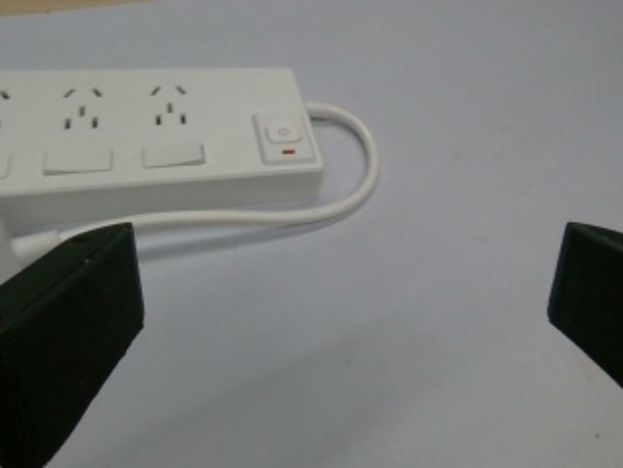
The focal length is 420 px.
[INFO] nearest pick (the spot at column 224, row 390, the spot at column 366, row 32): the spot at column 224, row 390
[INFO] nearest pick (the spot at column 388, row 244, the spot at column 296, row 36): the spot at column 388, row 244
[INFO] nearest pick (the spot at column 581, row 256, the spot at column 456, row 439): the spot at column 581, row 256
